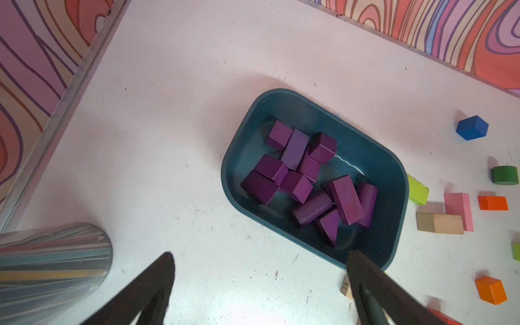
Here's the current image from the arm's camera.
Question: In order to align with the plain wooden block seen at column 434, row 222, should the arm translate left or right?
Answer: right

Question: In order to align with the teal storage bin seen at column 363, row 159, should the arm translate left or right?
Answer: right

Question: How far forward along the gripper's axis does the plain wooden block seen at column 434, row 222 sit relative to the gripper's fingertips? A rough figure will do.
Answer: approx. 6 in

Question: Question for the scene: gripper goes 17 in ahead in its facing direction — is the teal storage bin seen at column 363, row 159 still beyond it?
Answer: no

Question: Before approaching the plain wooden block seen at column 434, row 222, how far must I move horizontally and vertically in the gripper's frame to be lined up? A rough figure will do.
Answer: right: 11 in, then down: 5 in

